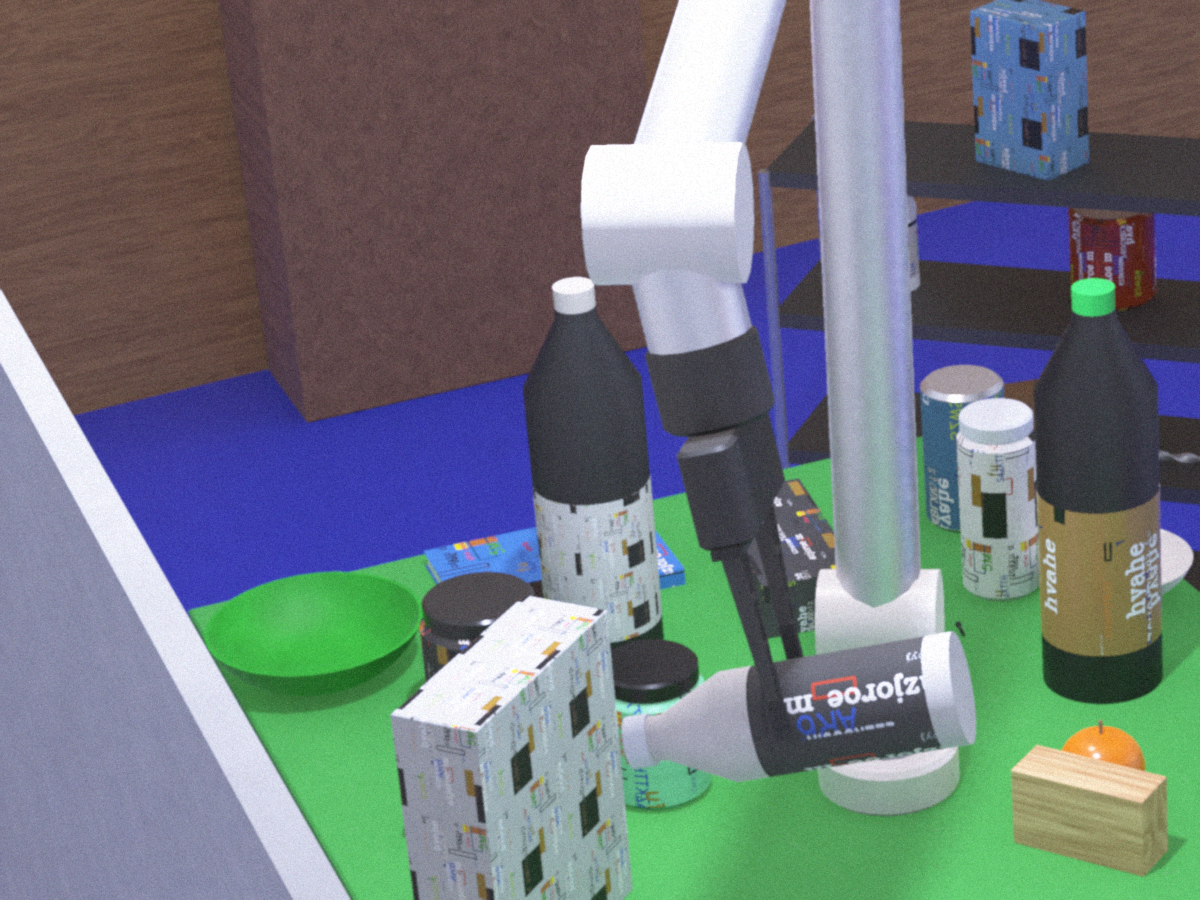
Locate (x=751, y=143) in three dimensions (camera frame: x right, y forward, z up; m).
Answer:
(0.239, 5.521, 0.483)

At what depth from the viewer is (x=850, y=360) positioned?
2.330m

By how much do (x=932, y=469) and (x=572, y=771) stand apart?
62.9cm

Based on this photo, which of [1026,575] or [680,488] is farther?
[680,488]

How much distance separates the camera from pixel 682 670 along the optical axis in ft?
7.990

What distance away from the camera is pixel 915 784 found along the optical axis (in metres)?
2.419

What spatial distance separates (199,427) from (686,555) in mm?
2444

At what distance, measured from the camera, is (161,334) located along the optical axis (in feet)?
17.226

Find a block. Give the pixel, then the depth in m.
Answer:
(1090, 810), 2.337 m

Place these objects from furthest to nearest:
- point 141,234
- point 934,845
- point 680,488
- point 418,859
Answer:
1. point 141,234
2. point 680,488
3. point 934,845
4. point 418,859

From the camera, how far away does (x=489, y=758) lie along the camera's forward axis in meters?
2.172

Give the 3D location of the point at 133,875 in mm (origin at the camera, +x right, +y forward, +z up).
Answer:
(-239, 1796, -218)

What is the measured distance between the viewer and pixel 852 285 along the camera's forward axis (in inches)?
91.03

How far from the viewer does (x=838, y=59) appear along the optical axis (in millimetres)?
2264

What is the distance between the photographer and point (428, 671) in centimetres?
255.1

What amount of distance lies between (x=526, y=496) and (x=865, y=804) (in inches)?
96.84

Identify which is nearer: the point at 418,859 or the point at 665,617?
the point at 418,859

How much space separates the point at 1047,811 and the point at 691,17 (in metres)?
0.680

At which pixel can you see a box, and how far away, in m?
[517,764], 2.205 m
